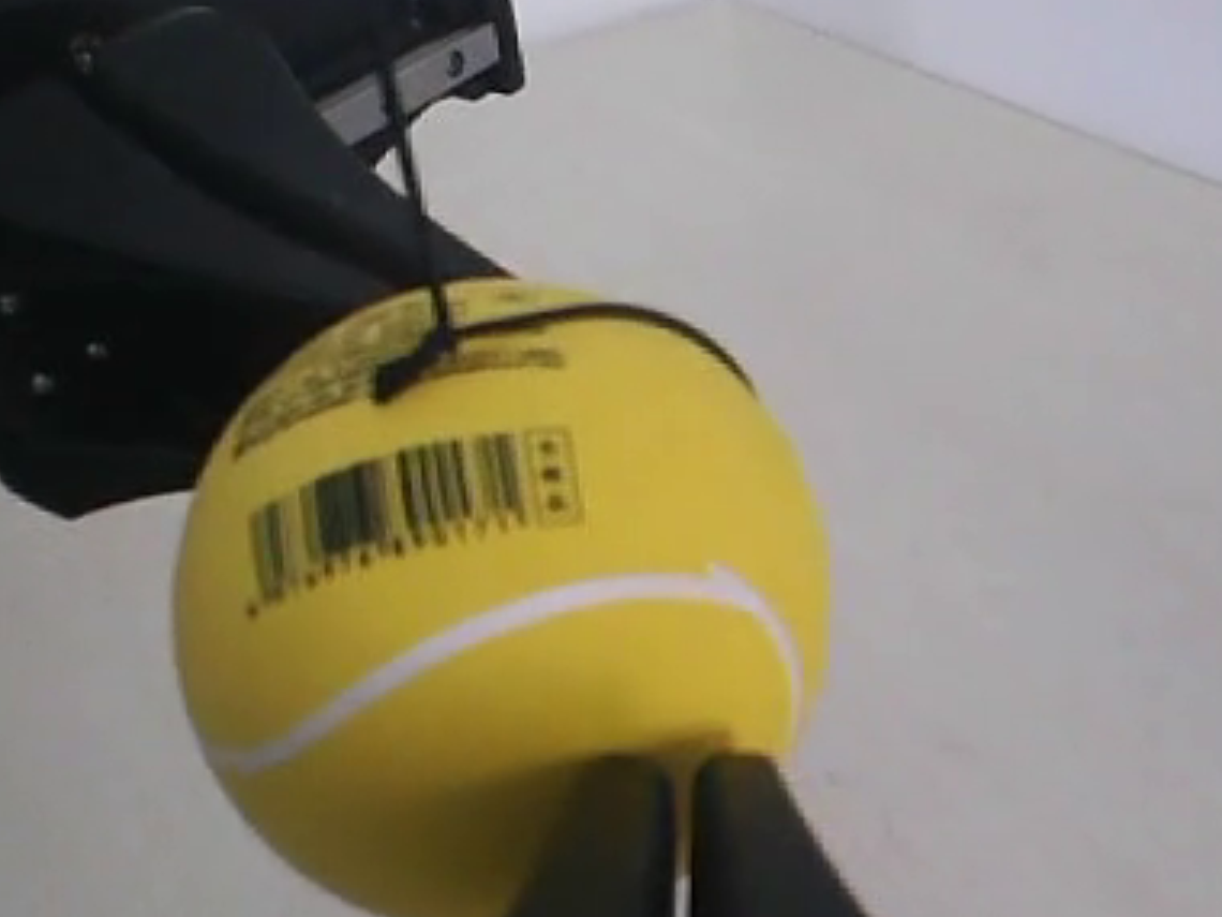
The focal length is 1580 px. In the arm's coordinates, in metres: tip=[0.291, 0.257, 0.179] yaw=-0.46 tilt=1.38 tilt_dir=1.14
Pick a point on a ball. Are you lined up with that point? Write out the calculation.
Ball: at (500, 600)
Going straight down, the gripper lands at: (689, 865)
Error right in the picture ~ -0.010 m
Error up in the picture ~ 0.002 m
Picture right, in the arm's axes = (cos(yaw), sin(yaw)) = (cos(-0.46), sin(-0.46)) = (0.896, -0.444)
Picture up, in the arm's axes = (-sin(yaw), cos(yaw)) = (0.444, 0.896)
Move = error right * picture right + error up * picture up = -0.010 * (0.896, -0.444) + 0.002 * (0.444, 0.896) = (-0.008, 0.006) m
New position = tip + move = (0.291, 0.257) + (-0.008, 0.006) = (0.283, 0.263) m
Length of the move = sqrt((-0.008)**2 + 0.006**2) = 0.010 m
Lined up (within 0.02 m)? 0.010 < 0.02, so yes
